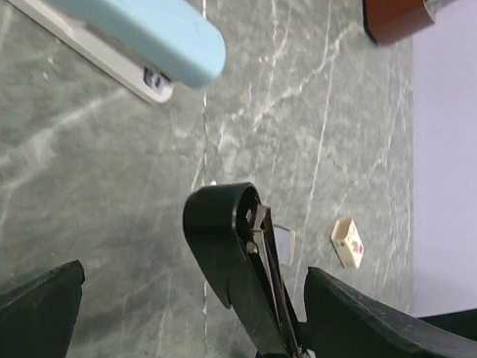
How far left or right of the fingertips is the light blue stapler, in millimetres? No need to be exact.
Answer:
left by 21
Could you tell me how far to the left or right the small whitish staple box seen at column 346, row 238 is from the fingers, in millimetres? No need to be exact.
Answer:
right by 152
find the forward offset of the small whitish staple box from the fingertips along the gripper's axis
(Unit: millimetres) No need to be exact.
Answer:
171
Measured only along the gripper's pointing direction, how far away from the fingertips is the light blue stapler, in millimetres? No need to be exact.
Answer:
86
